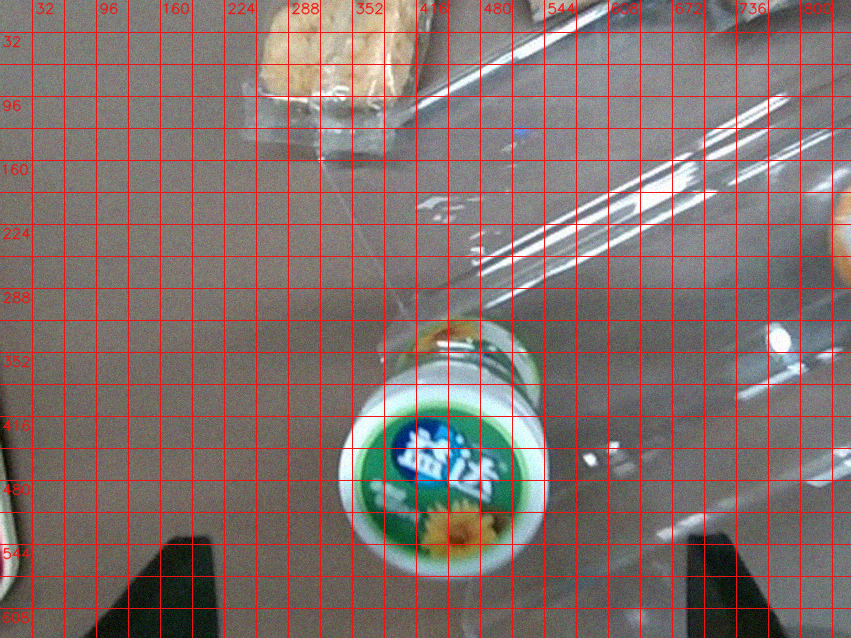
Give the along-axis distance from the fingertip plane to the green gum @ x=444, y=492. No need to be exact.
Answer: That'd be 5 cm.
